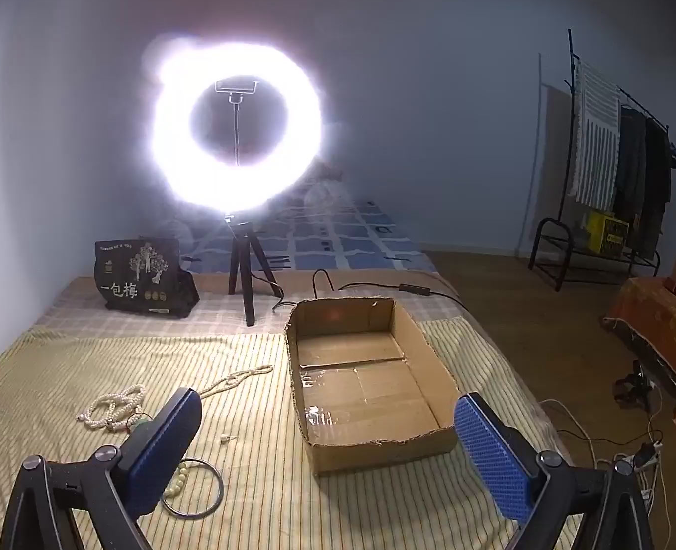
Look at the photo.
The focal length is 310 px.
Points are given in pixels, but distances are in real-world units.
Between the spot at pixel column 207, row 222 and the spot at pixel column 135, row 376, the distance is 93.5 centimeters.
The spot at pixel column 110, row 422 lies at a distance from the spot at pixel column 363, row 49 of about 192.7 centimeters.
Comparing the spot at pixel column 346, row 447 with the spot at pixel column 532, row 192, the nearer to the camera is the spot at pixel column 346, row 447.
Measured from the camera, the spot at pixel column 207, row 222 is 119.1 centimeters away.
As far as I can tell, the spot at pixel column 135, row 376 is 36.8 centimeters from the camera.
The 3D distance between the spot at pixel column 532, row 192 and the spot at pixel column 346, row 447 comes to 224.7 centimeters.
